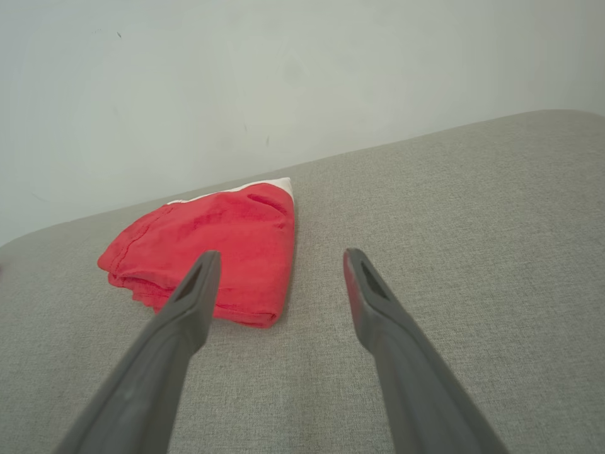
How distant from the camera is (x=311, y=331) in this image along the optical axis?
217 mm

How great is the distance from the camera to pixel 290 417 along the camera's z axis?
6.98 inches

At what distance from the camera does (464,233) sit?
0.252 m

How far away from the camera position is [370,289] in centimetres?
8.9

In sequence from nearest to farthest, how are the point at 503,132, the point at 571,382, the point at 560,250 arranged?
the point at 571,382
the point at 560,250
the point at 503,132

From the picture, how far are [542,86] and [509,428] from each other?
0.603 meters

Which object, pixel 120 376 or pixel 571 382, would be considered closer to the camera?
pixel 120 376

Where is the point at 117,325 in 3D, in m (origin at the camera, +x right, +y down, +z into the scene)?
(-0.169, 0.090, 0.266)

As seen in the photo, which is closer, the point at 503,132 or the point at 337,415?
the point at 337,415

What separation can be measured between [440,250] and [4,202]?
975mm

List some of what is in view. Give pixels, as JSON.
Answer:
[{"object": "folded garment", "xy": [217, 246]}]

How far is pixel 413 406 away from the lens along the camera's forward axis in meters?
0.058

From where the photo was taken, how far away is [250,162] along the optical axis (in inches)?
25.16

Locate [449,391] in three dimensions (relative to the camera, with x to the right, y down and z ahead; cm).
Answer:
(2.9, 3.3, 5.9)

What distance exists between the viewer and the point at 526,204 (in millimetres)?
264

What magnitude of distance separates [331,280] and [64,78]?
0.650 m

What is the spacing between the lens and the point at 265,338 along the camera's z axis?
221mm

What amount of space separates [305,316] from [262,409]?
70 mm
